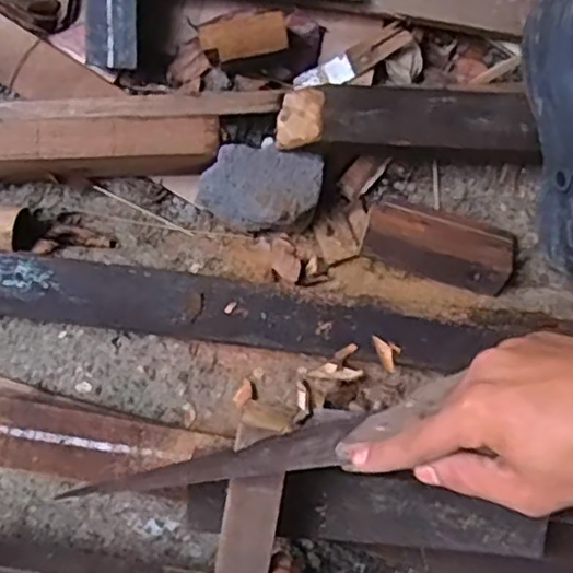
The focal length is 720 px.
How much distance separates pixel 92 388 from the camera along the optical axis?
0.697m

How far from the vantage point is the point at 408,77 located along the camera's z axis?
72.6 centimetres

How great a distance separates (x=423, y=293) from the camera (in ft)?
2.362

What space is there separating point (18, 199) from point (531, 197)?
0.525 m

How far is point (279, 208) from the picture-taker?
677mm

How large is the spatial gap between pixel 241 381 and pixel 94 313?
15.5 cm

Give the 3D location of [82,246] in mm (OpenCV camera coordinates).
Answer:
(-207, -40, 723)

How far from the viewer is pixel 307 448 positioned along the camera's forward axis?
18.27 inches

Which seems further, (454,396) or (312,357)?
(312,357)

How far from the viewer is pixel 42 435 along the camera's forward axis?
0.617 metres

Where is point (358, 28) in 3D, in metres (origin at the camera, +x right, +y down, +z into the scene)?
(0.072, -0.260, 0.720)

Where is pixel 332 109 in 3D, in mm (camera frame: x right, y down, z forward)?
(42, -160, 650)

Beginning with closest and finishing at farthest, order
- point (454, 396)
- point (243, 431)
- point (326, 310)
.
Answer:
point (454, 396) < point (243, 431) < point (326, 310)

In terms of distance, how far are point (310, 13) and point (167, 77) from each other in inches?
6.23

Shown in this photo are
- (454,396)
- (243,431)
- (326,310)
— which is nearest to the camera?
(454,396)

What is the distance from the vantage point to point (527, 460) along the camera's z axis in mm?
342

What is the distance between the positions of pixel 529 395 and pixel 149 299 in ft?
1.312

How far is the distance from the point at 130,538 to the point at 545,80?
56.2cm

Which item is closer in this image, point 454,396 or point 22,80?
point 454,396

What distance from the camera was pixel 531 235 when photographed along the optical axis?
0.732 m

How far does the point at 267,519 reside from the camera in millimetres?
528

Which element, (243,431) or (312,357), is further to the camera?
(312,357)

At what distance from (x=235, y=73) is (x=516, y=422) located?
50.6 centimetres
